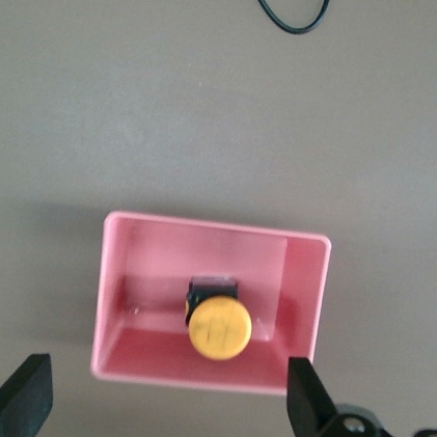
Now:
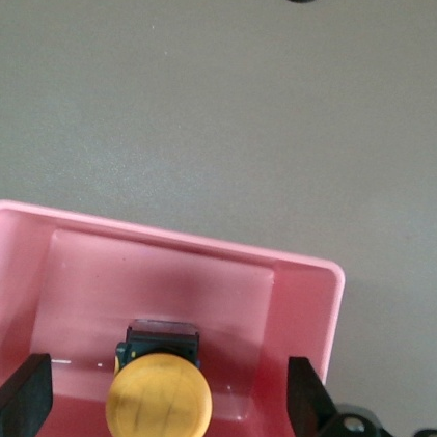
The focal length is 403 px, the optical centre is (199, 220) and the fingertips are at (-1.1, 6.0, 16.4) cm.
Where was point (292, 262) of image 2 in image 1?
[297, 236]
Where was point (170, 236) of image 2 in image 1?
[215, 225]
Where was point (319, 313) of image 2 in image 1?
[316, 269]
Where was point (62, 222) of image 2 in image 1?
[145, 218]
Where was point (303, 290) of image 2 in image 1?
[305, 253]
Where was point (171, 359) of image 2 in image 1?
[225, 300]
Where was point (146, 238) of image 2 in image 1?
[198, 225]
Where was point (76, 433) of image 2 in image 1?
[162, 351]
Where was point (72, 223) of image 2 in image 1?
[152, 219]
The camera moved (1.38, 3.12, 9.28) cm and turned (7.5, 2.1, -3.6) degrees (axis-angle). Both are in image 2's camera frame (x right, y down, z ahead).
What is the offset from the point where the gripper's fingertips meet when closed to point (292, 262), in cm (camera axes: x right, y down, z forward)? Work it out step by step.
In image 1: (297, 236)
Lens distortion: small
Corrected for the turn = (297, 236) rotated by (-7.5, -2.1, 3.6) degrees = (280, 295)
Disparity in y = 295 - 262 = 33 px
Pixels from centre = 295 - 220 = 75 px
Depth = (focal length * move down - pixels from centre * move ahead) / disparity = (403 * 3.12 - 75 * 9.28) / 33 = (1257.36 - 696) / 33 = 561.36 / 33 = 17.0 cm
Right of the camera = (x - centre x) * depth / focal length = (292 - 199) * 17.0 / 403 = 3.9 cm
Down from the camera = (y - centre y) * depth / focal length = (262 - 220) * 17.0 / 403 = 1.8 cm
Offset = (right, down, depth) - fingertips = (3.9, 1.8, 17.0) - (-1.1, 6.0, 16.4) = (5.0, -4.2, 0.6) cm
Between the fingers? no
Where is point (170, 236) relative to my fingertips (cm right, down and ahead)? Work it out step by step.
In image 1: (215, 225)
Lens distortion: small
Corrected for the turn = (215, 225) rotated by (-7.5, -2.1, 3.6) degrees = (198, 279)
Disparity in y = 279 - 236 = 43 px
Pixels from centre = 279 - 220 = 59 px
Depth = (focal length * move down - pixels from centre * move ahead) / disparity = (403 * 3.12 - 59 * 9.28) / 43 = (1257.36 - 547.52) / 43 = 709.84 / 43 = 16.5 cm
Right of the camera = (x - centre x) * depth / focal length = (170 - 199) * 16.5 / 403 = -1.2 cm
Down from the camera = (y - centre y) * depth / focal length = (236 - 220) * 16.5 / 403 = 0.7 cm
Offset = (right, down, depth) - fingertips = (-1.2, 0.7, 16.5) - (-1.1, 6.0, 16.4) = (-0.1, -5.3, 0.1) cm
Between the fingers? no
